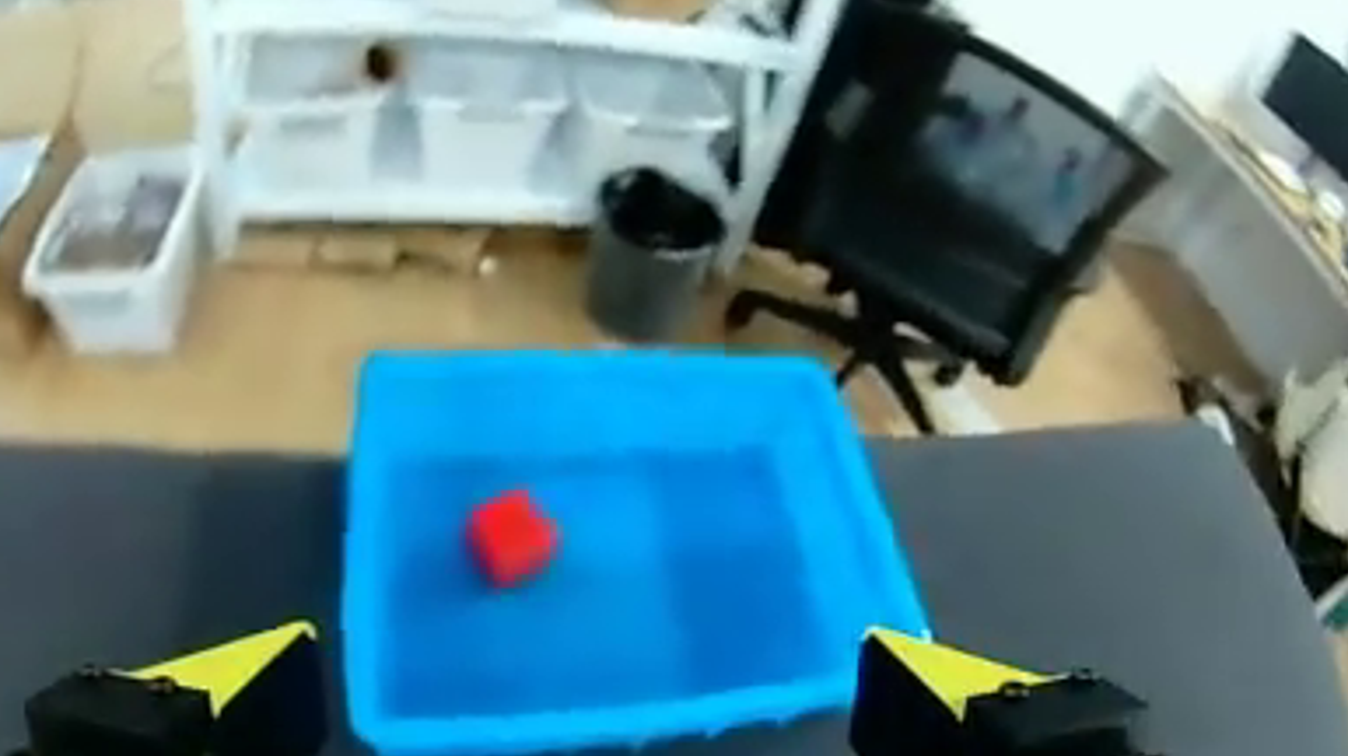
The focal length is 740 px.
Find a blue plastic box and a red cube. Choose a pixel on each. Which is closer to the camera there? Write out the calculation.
Blue plastic box: pixel (723, 568), depth ≈ 35.8 cm
Red cube: pixel (512, 540), depth ≈ 31.4 cm
Comparison: 31.4 < 35.8
Closer to the camera: red cube
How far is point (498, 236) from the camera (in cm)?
162.1
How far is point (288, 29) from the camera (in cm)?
109.2
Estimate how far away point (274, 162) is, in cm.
132.2
